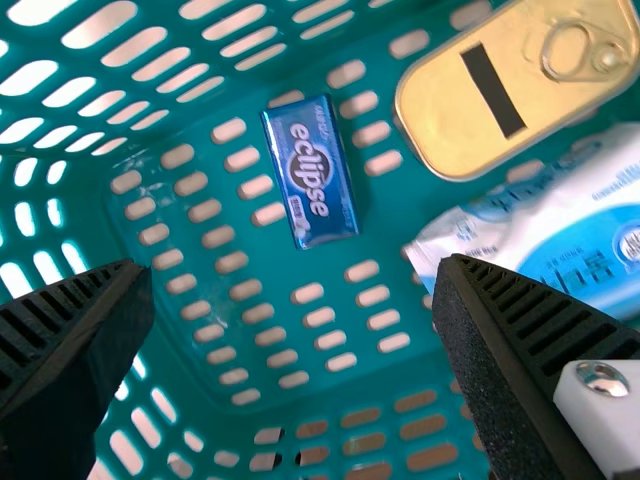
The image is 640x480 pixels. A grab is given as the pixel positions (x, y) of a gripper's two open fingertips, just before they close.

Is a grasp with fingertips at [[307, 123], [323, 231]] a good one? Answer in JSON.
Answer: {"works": false, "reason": "too_narrow"}

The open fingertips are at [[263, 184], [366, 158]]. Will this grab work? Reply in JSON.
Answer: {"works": true}

